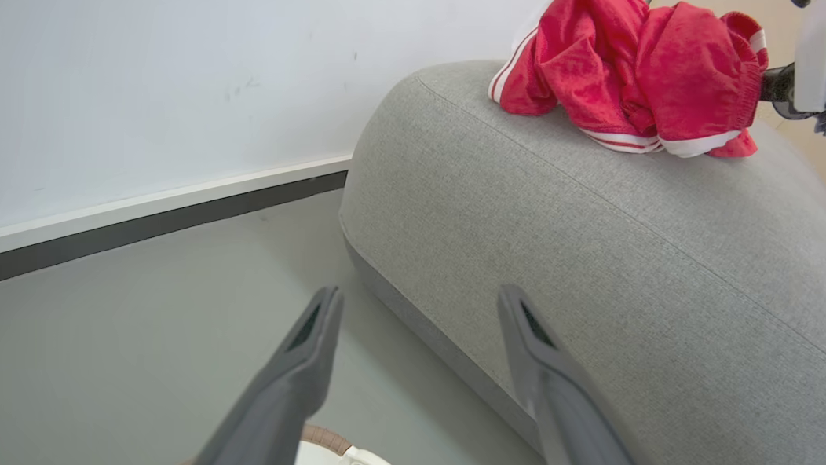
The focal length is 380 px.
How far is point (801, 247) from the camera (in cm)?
30.8
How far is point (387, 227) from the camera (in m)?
0.45
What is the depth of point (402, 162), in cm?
40.6
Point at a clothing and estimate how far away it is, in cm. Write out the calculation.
Location: (649, 71)
Edges: (530, 31), (755, 108)
Span in the image = √((755 − 530)² + (108 − 31)²) = 238 px
Actual span ≈ 19.1 cm
Depth = focal length × actual span ÷ span in the image = 380 × 19.1 ÷ 238 = 30.5 cm
